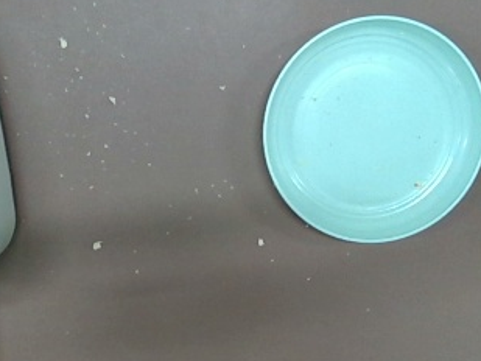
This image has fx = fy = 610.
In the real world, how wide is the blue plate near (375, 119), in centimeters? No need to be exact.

To fit around the blue plate near (375, 119), the fingers should spread 20 centimeters.

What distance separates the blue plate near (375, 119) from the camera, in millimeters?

The blue plate near (375, 119) lies at roughly 542 millimeters from the camera.

